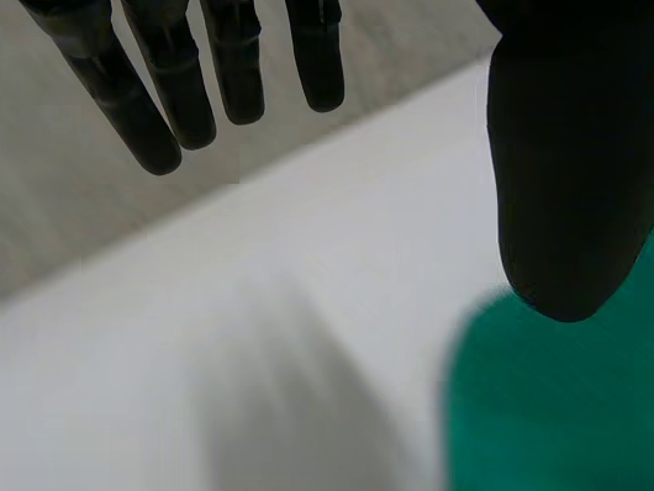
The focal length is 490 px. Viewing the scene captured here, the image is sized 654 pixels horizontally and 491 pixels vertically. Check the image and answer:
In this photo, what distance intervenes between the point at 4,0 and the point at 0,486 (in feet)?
1.401

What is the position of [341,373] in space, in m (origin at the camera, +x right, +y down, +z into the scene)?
(0.009, 0.080, 0.303)

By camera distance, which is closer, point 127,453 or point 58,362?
point 127,453

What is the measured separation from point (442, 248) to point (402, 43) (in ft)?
1.172

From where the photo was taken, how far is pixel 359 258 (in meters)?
0.395

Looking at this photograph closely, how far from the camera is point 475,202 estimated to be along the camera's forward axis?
40.9cm

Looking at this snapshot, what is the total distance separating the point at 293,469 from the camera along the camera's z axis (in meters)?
0.255

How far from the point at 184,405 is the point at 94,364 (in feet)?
0.408

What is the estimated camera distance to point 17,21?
0.464 metres

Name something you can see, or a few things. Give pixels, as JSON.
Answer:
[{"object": "green towel", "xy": [591, 429]}]

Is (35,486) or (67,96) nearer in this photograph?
(35,486)

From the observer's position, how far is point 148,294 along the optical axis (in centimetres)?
46.0

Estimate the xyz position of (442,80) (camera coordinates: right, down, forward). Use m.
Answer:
(0.155, -0.222, 0.654)

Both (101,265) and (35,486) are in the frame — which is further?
(101,265)

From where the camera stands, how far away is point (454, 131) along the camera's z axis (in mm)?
523

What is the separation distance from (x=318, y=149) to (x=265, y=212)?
0.139m

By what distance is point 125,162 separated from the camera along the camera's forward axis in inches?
21.76

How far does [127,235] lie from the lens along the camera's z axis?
0.586 m
